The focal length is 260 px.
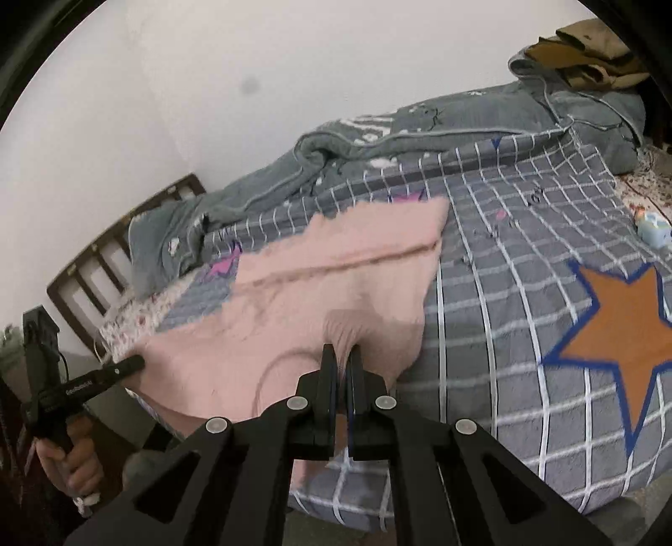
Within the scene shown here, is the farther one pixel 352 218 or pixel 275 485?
pixel 352 218

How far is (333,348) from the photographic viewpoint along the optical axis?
11.7cm

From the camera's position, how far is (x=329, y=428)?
0.233ft

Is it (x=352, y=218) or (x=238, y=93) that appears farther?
(x=238, y=93)

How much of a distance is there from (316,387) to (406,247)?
0.921ft

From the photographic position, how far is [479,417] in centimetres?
15.3

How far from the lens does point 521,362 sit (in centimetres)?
16.0

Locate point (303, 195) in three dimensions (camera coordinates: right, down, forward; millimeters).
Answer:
(-96, -233, 629)

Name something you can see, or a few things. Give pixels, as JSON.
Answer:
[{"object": "sweater", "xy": [336, 286]}, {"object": "wooden headboard", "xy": [105, 261]}]

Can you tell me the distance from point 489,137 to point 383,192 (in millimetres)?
273

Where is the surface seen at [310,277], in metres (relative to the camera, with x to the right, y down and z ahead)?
(-0.047, -0.013, 0.385)

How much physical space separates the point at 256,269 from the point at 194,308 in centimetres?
19.2

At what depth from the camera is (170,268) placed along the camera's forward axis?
78.0cm

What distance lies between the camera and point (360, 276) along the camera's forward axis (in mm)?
336

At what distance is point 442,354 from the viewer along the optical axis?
0.203 m

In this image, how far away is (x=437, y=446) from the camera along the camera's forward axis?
6.2cm

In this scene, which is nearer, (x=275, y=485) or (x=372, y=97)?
(x=275, y=485)

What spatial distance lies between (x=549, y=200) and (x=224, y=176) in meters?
1.317
